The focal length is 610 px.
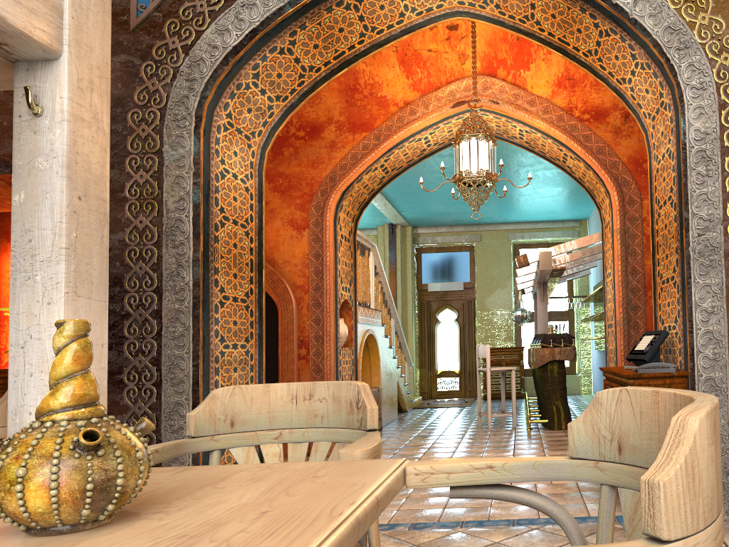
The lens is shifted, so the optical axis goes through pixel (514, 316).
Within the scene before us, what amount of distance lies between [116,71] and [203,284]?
1.76 metres

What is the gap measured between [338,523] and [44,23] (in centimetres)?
248

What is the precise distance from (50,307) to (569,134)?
634cm

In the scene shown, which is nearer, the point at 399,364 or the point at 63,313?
the point at 63,313

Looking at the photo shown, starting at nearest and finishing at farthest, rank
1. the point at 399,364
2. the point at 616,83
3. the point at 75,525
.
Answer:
the point at 75,525, the point at 616,83, the point at 399,364

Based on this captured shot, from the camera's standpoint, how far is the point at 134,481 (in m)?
0.99

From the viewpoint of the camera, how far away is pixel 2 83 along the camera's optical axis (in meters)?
2.56

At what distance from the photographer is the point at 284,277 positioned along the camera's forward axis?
7.70 meters

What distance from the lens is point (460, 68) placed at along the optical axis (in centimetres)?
757

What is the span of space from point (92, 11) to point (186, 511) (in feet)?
8.18

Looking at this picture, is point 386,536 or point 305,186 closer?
point 386,536

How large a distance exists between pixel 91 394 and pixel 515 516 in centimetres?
386

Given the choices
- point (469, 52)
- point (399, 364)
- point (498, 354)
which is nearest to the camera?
point (469, 52)

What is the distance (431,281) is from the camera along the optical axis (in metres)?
15.7

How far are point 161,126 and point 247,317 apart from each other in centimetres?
163

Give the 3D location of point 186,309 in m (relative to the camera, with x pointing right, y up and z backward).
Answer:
(-2.34, 0.05, -4.37)

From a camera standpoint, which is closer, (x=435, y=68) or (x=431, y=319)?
(x=435, y=68)

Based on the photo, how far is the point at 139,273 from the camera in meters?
4.48

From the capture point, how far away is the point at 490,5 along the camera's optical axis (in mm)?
5368

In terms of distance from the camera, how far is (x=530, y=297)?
15.6 metres

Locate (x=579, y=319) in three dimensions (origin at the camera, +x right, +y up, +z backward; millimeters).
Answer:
(1757, -62, -15392)

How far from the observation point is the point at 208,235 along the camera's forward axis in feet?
15.1

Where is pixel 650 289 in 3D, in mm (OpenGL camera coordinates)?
(1749, 345, -7622)
